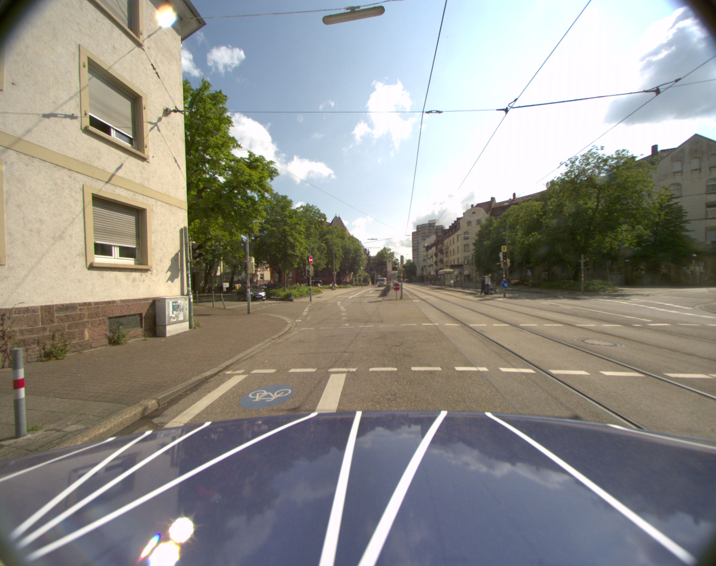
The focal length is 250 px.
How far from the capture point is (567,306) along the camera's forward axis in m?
13.0

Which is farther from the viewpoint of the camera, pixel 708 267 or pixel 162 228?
pixel 708 267

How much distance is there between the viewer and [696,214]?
35364mm

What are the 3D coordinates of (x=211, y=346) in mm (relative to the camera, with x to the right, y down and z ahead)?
(-4040, 1651, 6858)

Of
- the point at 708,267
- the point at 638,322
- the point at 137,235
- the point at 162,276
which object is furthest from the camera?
the point at 708,267

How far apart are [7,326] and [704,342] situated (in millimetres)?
14097

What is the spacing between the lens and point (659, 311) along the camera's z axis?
35.9ft

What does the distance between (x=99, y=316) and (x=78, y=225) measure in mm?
2027

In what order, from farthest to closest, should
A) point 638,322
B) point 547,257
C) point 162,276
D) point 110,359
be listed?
point 547,257 > point 638,322 > point 162,276 > point 110,359

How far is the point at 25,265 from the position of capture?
460 cm

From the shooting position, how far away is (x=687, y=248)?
100 feet

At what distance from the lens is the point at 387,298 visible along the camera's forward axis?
21681 mm

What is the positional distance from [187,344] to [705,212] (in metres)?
61.1

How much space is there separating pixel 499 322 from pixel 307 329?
276 inches

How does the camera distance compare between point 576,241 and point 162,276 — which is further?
point 576,241

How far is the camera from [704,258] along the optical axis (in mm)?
35170

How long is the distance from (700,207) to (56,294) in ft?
206

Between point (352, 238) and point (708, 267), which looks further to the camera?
point (352, 238)

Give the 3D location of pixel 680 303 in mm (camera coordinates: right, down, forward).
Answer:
(16653, 940, 13028)

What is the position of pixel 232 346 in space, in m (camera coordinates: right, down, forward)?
(-3.51, 1.66, 6.93)

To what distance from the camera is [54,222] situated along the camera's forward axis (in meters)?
4.99

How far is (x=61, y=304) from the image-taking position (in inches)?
201

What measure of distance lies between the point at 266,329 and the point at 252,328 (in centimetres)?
56
